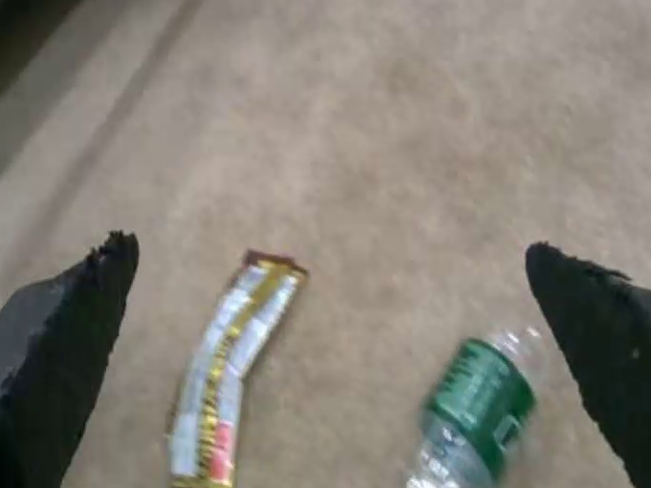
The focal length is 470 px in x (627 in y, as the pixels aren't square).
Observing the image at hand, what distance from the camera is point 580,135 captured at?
0.501 m

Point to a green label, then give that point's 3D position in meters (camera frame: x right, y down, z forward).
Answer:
(473,410), at (0.095, 0.080, 0.305)

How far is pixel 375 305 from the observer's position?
43.6 cm

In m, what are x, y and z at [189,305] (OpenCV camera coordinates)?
(-0.142, 0.048, 0.477)

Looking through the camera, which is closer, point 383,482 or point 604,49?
point 383,482

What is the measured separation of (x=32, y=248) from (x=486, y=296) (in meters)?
0.543

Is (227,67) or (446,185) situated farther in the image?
(227,67)

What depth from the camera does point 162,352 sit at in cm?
45.1

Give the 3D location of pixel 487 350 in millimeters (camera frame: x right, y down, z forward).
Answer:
(110, 55, 324)

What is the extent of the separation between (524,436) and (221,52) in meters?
0.616

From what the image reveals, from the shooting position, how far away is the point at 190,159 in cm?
61.0

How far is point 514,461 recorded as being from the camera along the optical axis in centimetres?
34.0

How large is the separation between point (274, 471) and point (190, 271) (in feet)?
0.678

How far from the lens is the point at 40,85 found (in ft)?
2.705

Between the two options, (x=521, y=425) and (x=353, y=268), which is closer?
(x=521, y=425)

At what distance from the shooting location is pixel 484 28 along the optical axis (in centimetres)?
63.9

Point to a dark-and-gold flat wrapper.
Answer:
(228, 386)

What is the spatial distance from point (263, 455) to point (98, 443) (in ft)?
0.524

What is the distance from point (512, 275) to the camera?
425mm
